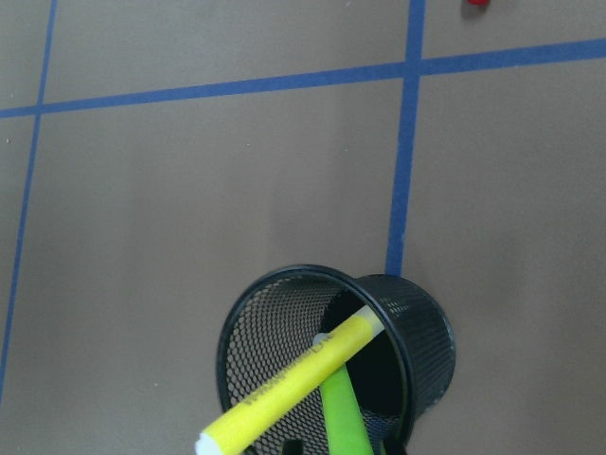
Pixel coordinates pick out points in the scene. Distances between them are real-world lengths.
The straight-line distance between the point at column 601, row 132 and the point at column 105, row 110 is 392 mm.
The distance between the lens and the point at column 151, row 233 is 364 mm.
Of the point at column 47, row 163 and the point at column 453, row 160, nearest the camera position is the point at column 453, row 160.
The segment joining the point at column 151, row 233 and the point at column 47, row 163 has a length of 175 mm.
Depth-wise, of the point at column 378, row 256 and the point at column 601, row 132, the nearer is the point at column 601, row 132.
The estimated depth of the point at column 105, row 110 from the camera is 411 mm.
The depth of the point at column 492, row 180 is 240 mm.
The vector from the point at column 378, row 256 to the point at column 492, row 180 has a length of 78 mm.
